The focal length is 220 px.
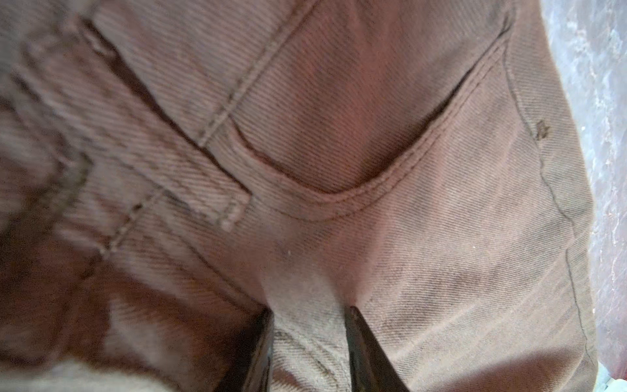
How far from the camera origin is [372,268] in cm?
10.5

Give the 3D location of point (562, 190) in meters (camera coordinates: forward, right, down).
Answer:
(0.138, 0.158, -0.002)

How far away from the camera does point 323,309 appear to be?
0.100 metres

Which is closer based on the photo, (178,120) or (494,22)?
(178,120)

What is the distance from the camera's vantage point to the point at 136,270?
2.94 inches

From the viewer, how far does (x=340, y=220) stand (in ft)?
0.304

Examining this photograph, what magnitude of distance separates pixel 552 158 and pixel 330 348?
0.157m

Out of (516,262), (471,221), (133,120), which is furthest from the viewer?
(516,262)

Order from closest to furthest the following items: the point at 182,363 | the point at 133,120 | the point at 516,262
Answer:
the point at 133,120
the point at 182,363
the point at 516,262

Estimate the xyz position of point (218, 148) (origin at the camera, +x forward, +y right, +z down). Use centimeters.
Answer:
(7.3, -3.1, -1.4)

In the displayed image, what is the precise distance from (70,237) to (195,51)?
6.3 cm

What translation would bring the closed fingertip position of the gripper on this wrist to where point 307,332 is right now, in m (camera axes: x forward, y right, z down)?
(0.005, -0.001, 0.007)

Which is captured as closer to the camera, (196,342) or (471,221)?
(196,342)

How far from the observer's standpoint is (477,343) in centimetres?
15.3

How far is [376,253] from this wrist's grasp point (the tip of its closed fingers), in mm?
41

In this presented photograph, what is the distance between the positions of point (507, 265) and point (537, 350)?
0.112 m

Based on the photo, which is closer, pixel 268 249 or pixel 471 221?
pixel 268 249

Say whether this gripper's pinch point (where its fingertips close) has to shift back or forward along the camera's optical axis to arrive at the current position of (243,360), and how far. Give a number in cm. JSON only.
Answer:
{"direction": "back", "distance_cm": 2.8}

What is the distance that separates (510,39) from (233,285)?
0.150 m

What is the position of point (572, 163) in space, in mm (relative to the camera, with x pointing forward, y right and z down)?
(133, 158, -17)

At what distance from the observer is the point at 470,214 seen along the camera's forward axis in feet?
0.379

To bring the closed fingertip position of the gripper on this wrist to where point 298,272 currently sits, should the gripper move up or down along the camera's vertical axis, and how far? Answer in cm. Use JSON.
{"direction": "up", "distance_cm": 2.0}

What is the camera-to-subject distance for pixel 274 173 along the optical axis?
0.080 metres

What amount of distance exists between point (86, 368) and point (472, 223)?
17.4 centimetres

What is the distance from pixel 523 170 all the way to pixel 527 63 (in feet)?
0.166

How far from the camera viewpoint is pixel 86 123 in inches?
2.26

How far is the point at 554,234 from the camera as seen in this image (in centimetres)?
14.8
